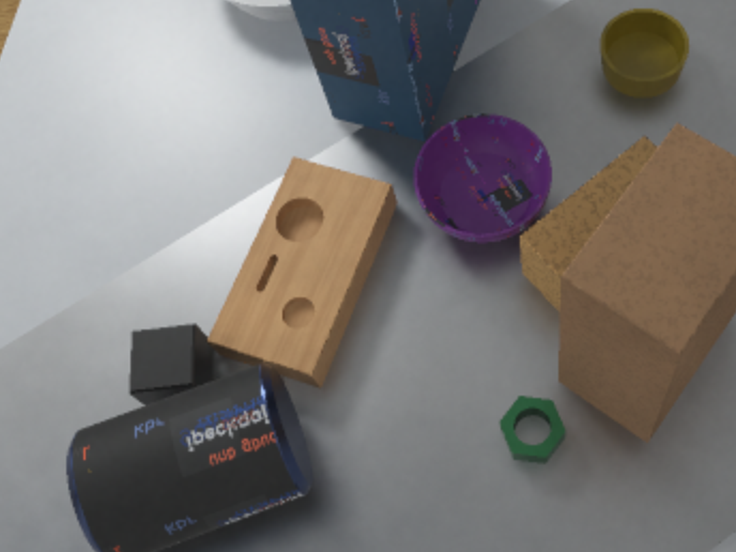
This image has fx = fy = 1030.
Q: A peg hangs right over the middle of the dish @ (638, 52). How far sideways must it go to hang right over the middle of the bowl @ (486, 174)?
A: 14 centimetres
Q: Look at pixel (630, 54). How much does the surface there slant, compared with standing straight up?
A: 90 deg
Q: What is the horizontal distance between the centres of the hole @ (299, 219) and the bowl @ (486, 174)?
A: 11 centimetres
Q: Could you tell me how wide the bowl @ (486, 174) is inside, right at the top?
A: 8 centimetres
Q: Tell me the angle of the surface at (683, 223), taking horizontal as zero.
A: 0 deg
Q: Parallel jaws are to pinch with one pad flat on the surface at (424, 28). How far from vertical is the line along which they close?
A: 90 deg
